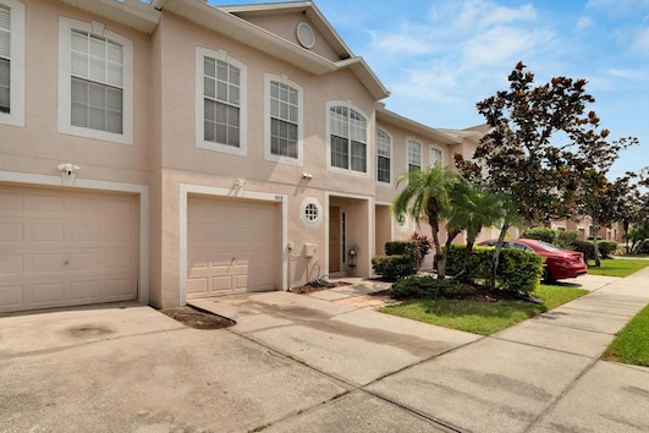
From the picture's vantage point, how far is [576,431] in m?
3.29

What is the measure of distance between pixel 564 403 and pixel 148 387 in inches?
169

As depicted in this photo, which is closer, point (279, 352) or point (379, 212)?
point (279, 352)

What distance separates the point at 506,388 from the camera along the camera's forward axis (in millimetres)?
4134

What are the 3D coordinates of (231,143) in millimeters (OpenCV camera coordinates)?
(-2315, -1795, 8933)

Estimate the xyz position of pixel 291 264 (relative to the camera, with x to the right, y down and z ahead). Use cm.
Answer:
(-95, 135, 1012)

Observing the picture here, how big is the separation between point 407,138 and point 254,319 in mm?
11589

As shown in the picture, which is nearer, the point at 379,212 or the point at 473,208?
the point at 473,208

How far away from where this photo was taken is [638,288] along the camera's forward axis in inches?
470

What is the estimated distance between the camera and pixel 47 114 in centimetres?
677

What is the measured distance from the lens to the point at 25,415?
306 cm

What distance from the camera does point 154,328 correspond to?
591 centimetres

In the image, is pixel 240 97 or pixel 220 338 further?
pixel 240 97

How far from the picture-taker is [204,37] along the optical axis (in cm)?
844

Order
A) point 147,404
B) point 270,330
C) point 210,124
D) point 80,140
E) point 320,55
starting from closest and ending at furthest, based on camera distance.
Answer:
point 147,404 < point 270,330 < point 80,140 < point 210,124 < point 320,55

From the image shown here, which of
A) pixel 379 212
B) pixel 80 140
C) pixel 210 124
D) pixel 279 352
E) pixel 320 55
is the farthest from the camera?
pixel 379 212

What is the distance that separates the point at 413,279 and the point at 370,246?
311 centimetres

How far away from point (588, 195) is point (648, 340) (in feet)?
14.6

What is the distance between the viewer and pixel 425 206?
981 centimetres

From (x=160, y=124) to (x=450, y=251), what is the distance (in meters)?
8.66

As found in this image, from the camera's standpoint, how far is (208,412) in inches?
129

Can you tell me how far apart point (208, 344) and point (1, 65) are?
21.0 ft

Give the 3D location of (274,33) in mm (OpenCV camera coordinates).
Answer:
(-1413, -5044, 10133)
